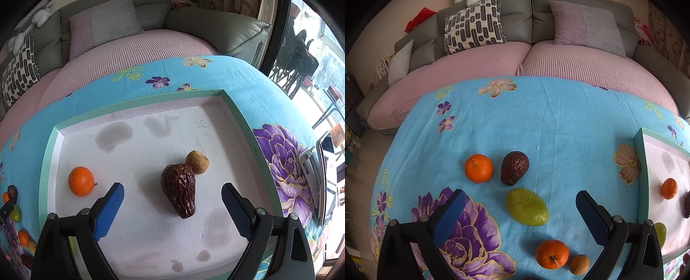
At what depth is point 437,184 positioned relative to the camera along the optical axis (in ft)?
0.562

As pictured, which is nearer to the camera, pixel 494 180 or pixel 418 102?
pixel 494 180

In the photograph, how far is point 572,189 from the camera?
15.4 centimetres

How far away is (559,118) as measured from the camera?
0.213 meters

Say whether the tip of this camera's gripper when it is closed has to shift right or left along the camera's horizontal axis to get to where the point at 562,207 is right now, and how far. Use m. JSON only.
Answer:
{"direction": "right", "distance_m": 0.051}

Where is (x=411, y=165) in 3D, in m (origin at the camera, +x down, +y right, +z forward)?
(0.026, -0.208, 0.190)

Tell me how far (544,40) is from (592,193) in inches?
33.87

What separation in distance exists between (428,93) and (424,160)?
27.1 centimetres

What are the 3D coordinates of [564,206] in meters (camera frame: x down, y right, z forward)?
(0.066, 0.054, 0.144)

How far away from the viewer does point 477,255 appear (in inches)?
4.68

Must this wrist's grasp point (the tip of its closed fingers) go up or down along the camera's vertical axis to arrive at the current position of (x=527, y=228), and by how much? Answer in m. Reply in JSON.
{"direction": "down", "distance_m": 0.054}

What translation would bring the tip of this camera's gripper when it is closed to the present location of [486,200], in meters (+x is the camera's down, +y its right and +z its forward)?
(0.027, -0.042, 0.026)

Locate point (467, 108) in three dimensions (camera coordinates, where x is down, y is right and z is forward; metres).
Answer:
(-0.089, -0.108, 0.248)

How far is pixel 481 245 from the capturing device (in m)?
0.125

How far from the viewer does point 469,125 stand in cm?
22.3

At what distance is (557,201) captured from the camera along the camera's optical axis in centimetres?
14.9

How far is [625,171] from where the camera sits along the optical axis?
0.505 feet

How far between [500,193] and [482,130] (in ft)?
0.365

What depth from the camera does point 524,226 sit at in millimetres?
137

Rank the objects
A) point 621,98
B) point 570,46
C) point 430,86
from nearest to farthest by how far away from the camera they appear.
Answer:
1. point 621,98
2. point 430,86
3. point 570,46

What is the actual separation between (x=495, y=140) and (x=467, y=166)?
64 mm

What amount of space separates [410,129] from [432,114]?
0.070 m

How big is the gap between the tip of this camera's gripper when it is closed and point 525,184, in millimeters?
36

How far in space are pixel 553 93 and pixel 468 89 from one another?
20.5 centimetres

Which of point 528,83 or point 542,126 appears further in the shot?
point 528,83

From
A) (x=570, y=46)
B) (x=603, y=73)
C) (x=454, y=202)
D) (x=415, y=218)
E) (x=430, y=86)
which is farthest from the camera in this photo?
(x=570, y=46)

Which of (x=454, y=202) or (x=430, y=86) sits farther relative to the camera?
(x=430, y=86)
